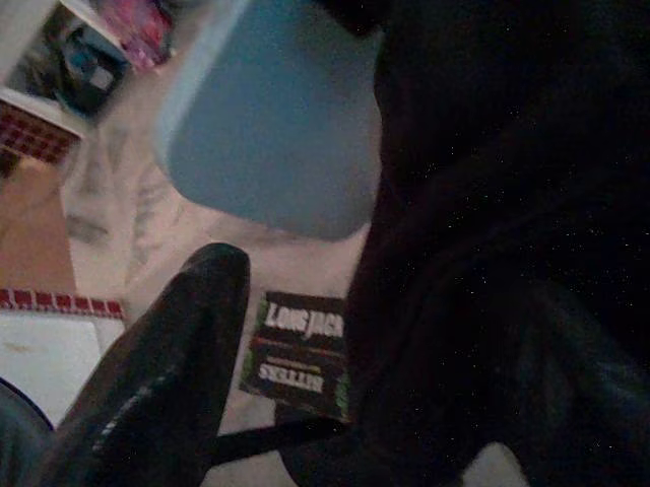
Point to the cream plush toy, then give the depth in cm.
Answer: I can't tell, because I don't see any cream plush toy.
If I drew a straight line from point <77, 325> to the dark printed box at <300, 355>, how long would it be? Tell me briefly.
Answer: About 78.6 cm, straight-line.
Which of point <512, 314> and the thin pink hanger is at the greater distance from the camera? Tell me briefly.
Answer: I don't see a thin pink hanger.
